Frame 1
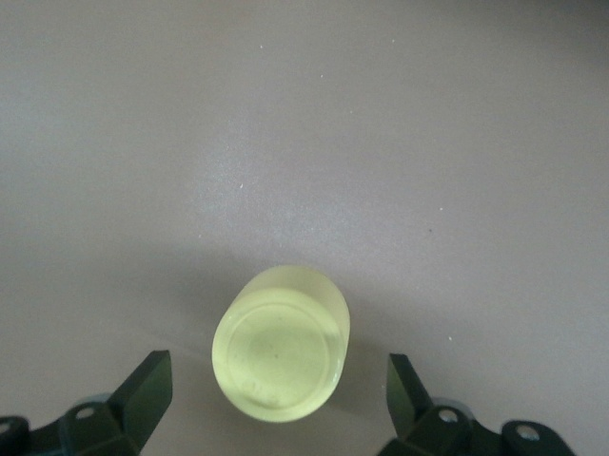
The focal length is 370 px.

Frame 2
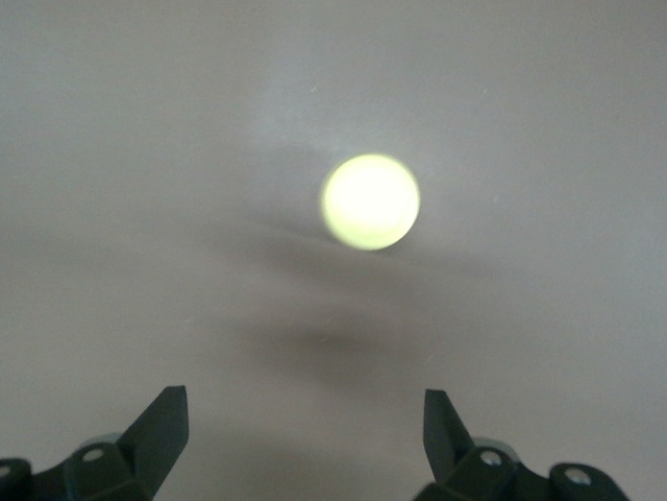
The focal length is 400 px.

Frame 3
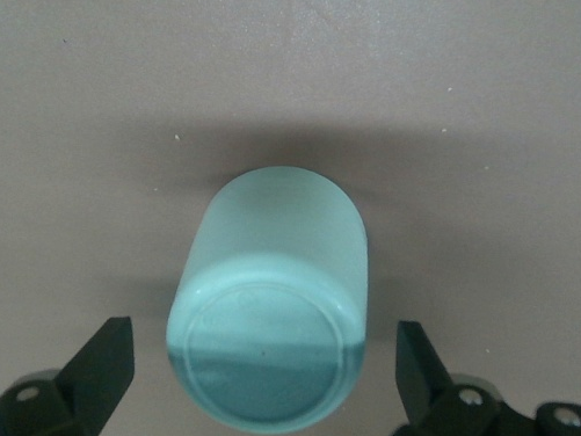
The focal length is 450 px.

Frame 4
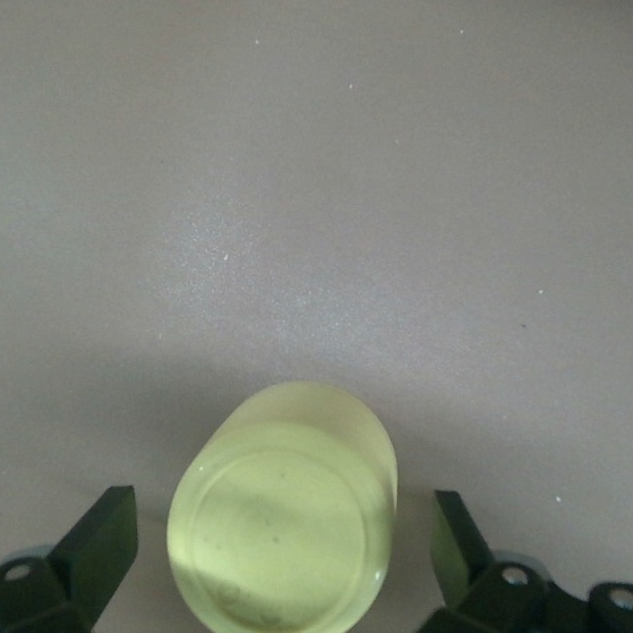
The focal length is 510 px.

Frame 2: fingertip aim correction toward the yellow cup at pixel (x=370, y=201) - right: 1.2 inches; up: 3.2 inches
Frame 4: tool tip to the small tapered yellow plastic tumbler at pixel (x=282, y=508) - 1.9 inches
